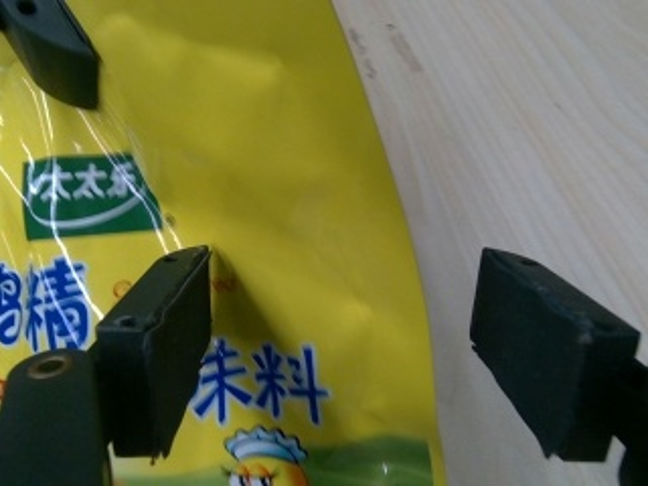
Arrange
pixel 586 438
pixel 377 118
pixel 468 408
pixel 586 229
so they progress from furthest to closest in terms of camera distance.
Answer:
pixel 377 118, pixel 586 229, pixel 468 408, pixel 586 438

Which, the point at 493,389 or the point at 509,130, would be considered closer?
the point at 493,389

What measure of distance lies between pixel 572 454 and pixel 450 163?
177 millimetres

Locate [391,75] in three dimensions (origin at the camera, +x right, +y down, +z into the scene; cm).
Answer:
(4.1, -10.1, 26.8)

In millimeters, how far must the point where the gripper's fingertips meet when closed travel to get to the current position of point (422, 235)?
110

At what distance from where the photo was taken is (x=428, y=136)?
24.1 centimetres

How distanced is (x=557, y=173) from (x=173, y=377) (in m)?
0.21

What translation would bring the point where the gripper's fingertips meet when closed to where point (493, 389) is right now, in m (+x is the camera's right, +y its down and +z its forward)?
(0.064, 0.051, 0.063)

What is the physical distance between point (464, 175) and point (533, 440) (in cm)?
12.2

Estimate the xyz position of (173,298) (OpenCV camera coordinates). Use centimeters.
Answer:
(-2.6, 1.0, 7.4)

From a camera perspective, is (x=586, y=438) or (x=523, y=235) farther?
(x=523, y=235)

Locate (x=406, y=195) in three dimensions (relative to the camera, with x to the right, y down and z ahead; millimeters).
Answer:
(41, -24, 225)

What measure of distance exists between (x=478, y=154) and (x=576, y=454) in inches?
7.11

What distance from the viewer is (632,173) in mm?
210

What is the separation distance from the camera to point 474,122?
24.0 cm

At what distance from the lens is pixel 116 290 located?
0.374 ft

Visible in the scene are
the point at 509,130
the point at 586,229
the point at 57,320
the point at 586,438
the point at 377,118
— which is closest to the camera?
the point at 586,438

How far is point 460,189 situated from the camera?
22.1cm

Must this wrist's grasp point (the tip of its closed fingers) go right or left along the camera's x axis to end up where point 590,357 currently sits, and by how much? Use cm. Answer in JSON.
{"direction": "right", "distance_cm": 3.5}

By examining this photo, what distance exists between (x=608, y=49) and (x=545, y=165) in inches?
3.45

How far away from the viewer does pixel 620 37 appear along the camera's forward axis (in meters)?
0.25

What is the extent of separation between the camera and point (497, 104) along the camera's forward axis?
243 mm

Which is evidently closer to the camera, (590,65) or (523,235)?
(523,235)

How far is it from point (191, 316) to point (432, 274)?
0.463 feet

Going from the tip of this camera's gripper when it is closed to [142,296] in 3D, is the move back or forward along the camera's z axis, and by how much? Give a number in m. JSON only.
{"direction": "back", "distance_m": 0.039}

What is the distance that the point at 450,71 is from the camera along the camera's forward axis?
0.26 meters

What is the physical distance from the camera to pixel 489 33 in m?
0.27
